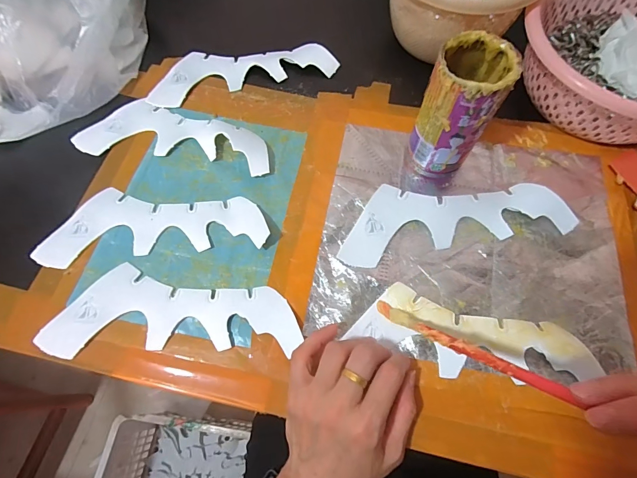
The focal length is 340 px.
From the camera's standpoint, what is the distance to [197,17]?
0.480 metres

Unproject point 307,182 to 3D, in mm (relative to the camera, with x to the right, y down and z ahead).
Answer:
(-12, -60, 365)

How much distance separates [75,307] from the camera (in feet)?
0.990

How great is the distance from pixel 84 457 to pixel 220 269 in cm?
97.1

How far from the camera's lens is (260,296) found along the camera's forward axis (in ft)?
1.022

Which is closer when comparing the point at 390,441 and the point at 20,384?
the point at 390,441

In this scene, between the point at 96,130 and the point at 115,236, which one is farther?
the point at 96,130

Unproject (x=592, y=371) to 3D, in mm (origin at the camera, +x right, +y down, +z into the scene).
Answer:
(233, 112, 291)

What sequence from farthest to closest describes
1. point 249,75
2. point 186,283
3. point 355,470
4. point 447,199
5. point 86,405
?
point 86,405
point 249,75
point 447,199
point 186,283
point 355,470

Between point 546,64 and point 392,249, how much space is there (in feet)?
0.794

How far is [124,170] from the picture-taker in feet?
1.197

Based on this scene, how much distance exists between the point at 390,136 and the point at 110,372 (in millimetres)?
361

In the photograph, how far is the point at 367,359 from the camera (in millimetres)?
251

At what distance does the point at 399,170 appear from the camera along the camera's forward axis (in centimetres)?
37.7

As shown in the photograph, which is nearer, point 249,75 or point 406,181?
point 406,181

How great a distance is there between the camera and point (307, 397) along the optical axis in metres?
0.256

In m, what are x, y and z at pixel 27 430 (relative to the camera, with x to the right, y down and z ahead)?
(-0.848, 0.556, 0.999)

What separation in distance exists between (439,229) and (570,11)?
0.338 m

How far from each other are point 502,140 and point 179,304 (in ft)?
1.267

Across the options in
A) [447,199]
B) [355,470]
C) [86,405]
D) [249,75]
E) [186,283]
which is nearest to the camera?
[355,470]

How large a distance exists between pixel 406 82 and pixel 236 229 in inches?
11.06

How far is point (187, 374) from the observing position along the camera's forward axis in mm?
290

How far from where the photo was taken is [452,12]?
362mm
